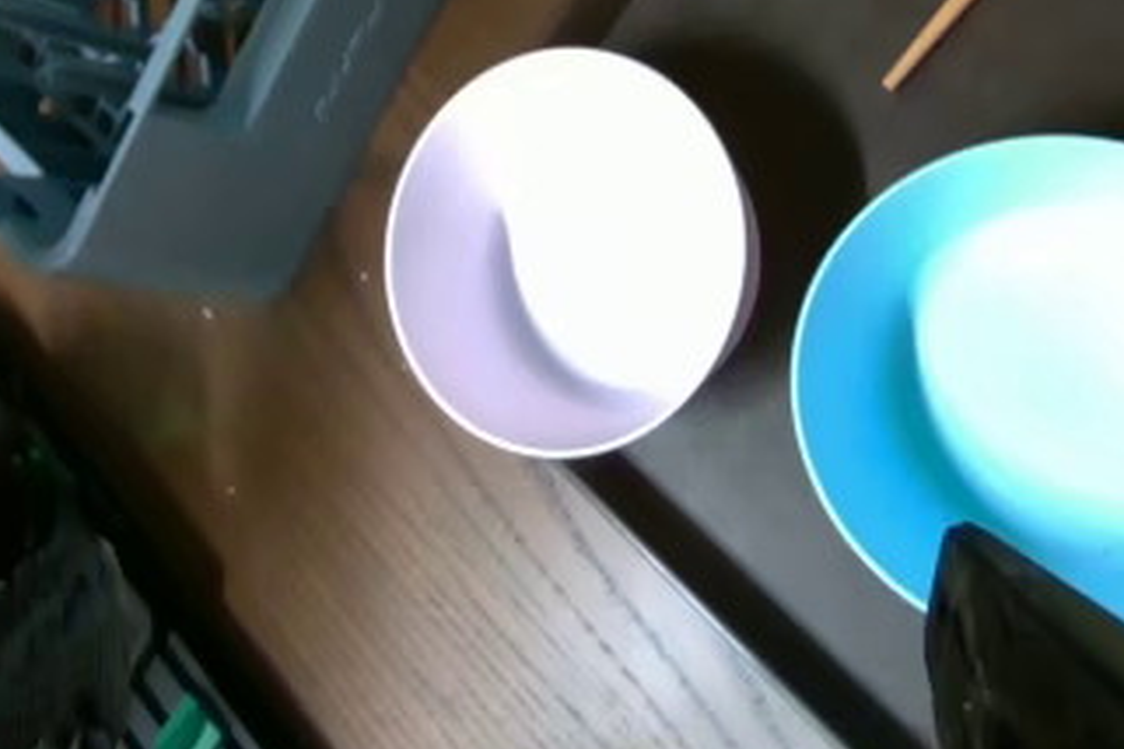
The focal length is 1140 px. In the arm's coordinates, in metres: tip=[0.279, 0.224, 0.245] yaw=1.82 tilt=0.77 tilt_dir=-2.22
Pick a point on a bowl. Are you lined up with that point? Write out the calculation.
Bowl: pixel (1080, 376)
Going straight down, the gripper lands at: (983, 462)
Error right in the picture ≈ 0.026 m
Error up in the picture ≈ 0.023 m
Picture right, in the arm's axes = (cos(yaw), sin(yaw)) = (cos(1.82), sin(1.82)) = (-0.247, 0.969)
Picture up, in the arm's axes = (-sin(yaw), cos(yaw)) = (-0.969, -0.247)
Move = error right × picture right + error up × picture up = 0.026 × (-0.247, 0.969) + 0.023 × (-0.969, -0.247) = (-0.029, 0.020) m
New position = tip + move = (0.279, 0.224) + (-0.029, 0.020) = (0.250, 0.244) m
Length of the move = √((-0.029)² + 0.020²) = 0.035 m
Lined up (within 0.02 m)? 0.035 ≥ 0.02, so no
